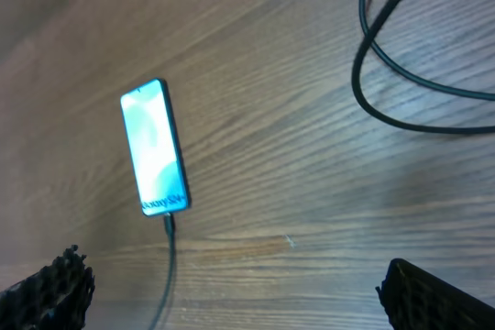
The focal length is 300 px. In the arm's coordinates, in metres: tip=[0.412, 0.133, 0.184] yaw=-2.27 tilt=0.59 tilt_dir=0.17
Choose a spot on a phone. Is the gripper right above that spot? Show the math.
Phone: at (158, 165)
Where the gripper would land: (341, 191)
Error right in the image ≈ -0.211 m
Error up in the image ≈ 0.017 m
Image right, in the arm's axes = (cos(yaw), sin(yaw)) = (cos(-2.27), sin(-2.27)) = (-0.644, -0.765)
Image up, in the arm's axes = (-sin(yaw), cos(yaw)) = (0.765, -0.644)
Move = error right · image right + error up · image up = -0.211 · (-0.644, -0.765) + 0.017 · (0.765, -0.644) = (0.149, 0.150) m
Target = tip + move = (0.412, 0.133) + (0.149, 0.150) = (0.561, 0.283) m
Distance to move = √(0.149² + 0.150²) = 0.211 m
Lined up (within 0.02 m)? 0.211 ≥ 0.02, so no
